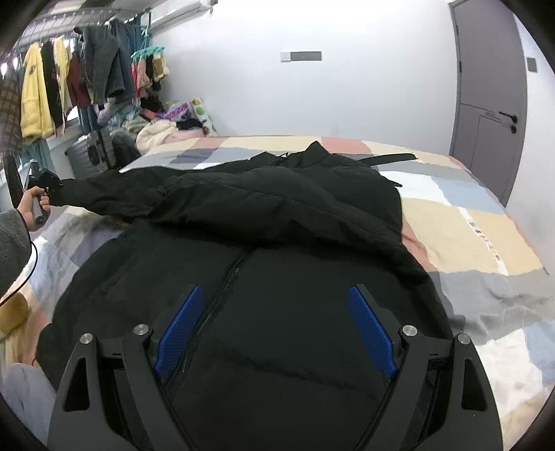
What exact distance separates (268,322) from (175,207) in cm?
22.9

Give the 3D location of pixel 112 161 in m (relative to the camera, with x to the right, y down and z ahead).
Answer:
(-1.483, -0.614, 1.459)

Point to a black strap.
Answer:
(392, 158)

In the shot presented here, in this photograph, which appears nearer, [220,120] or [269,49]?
[269,49]

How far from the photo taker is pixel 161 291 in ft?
0.695

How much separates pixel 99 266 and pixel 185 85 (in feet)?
6.954

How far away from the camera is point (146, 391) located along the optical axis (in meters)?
0.039

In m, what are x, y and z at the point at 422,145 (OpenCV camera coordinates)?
(1.280, -0.725, 1.432)

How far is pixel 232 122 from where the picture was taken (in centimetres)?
181.7

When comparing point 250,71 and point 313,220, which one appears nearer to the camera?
point 313,220

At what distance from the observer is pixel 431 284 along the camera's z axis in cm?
18.5

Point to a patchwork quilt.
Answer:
(486, 236)

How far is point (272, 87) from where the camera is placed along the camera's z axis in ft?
5.040

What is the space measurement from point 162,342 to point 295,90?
1884 mm

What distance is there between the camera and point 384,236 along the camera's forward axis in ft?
0.822

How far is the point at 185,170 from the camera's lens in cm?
53.1

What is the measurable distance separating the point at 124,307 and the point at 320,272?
0.781 feet

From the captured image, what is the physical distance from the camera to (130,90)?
43.93 inches

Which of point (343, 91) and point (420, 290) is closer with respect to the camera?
point (420, 290)
